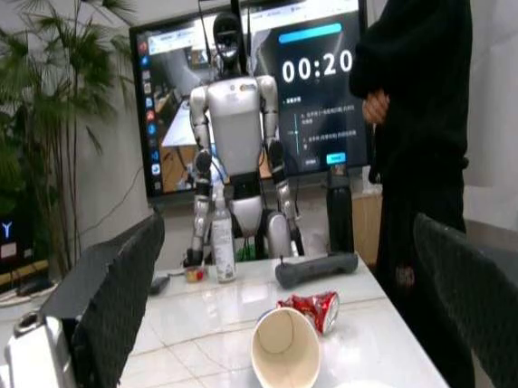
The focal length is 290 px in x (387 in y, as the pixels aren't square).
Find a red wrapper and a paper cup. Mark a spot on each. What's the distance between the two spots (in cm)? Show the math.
Red wrapper: at (321, 307), depth ~ 48.9 cm
Paper cup: at (285, 354), depth ~ 39.1 cm
Gap in the image plane ~ 7.4 cm
Depth gap = 48.9 - 39.1 = 9.8 cm
Distance = sqrt(gap in the image plane**2 + depth gap**2) = sqrt(7.4**2 + 9.8**2) = 12.3 cm
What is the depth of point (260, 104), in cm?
117.1
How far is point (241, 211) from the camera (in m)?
1.165
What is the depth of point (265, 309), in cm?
64.2
